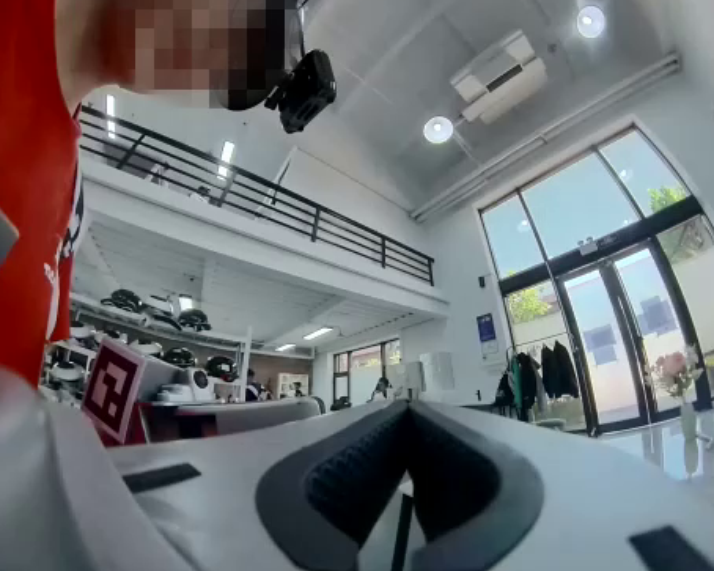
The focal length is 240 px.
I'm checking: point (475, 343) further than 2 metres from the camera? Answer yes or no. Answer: Yes.
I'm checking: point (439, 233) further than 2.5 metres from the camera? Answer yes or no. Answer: Yes.
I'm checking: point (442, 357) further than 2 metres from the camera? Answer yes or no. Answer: Yes.
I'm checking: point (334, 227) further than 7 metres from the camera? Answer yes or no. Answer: No.
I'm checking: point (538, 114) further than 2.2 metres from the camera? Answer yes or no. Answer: Yes.
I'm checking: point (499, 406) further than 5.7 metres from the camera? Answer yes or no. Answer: No.
